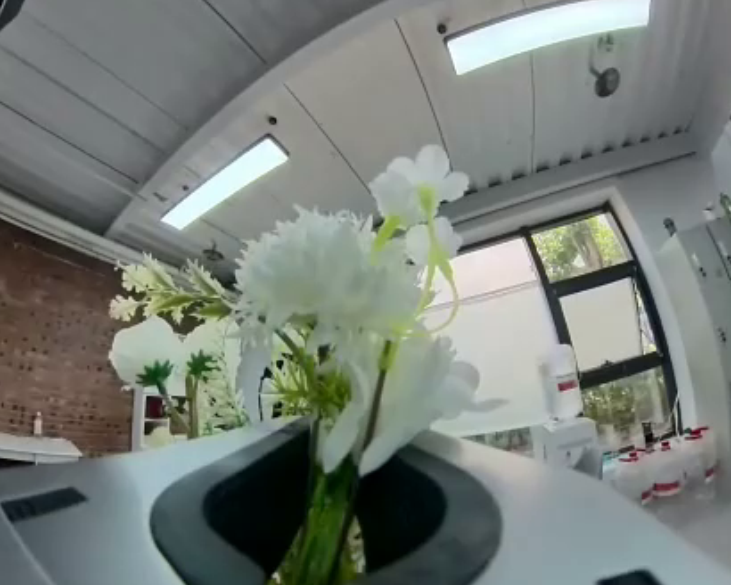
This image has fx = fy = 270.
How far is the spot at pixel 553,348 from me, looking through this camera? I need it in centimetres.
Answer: approximately 167.2 centimetres
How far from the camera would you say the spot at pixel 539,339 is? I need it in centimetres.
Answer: approximately 228.1 centimetres
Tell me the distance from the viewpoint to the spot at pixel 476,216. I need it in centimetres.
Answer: approximately 251.4 centimetres
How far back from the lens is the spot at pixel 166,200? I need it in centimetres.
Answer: approximately 198.3 centimetres
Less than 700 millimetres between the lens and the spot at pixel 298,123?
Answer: no
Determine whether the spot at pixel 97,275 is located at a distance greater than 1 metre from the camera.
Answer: yes
